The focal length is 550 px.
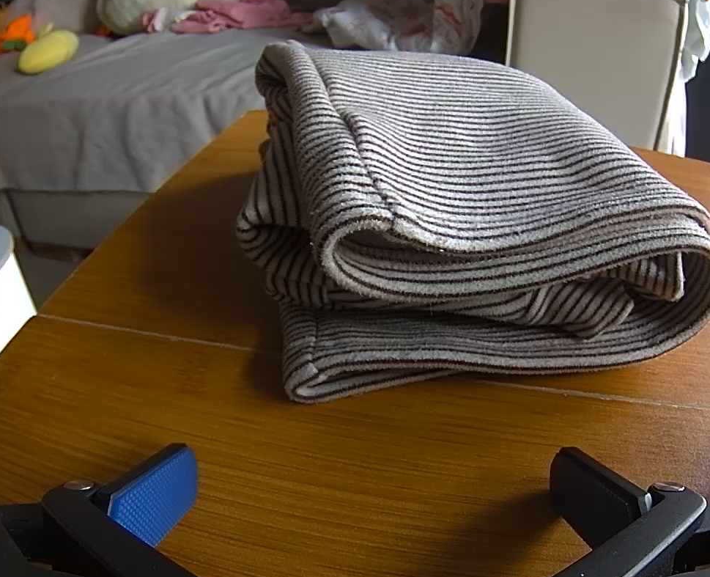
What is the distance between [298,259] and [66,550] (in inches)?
4.21

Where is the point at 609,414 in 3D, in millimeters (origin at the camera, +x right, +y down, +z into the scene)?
(85, 41, 165)

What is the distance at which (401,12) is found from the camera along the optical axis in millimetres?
887

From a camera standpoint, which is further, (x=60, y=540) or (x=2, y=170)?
(x=2, y=170)

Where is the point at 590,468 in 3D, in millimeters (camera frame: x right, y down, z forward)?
(53, 40, 111)

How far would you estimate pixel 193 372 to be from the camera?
0.607ft

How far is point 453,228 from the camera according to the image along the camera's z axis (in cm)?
15.3

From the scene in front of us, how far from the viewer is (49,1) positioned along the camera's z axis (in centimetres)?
140.3

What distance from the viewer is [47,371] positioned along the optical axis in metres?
0.185

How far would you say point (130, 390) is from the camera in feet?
0.582

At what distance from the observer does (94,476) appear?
0.486ft

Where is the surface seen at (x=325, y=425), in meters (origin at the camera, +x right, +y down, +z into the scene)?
(-0.009, 0.042, 0.166)

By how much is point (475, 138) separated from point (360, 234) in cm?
7.8

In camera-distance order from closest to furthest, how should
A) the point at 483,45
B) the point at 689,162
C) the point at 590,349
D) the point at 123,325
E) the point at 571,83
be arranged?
1. the point at 590,349
2. the point at 123,325
3. the point at 689,162
4. the point at 571,83
5. the point at 483,45

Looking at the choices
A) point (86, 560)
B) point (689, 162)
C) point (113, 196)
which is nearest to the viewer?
point (86, 560)

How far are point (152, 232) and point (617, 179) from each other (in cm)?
21.4

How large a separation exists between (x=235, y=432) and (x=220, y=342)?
1.71 inches

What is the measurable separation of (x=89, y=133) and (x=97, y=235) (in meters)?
0.232

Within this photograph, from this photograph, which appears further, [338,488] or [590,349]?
[590,349]

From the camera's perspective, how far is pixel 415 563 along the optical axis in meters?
0.128

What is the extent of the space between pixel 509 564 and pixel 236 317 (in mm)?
134

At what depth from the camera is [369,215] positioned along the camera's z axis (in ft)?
0.451
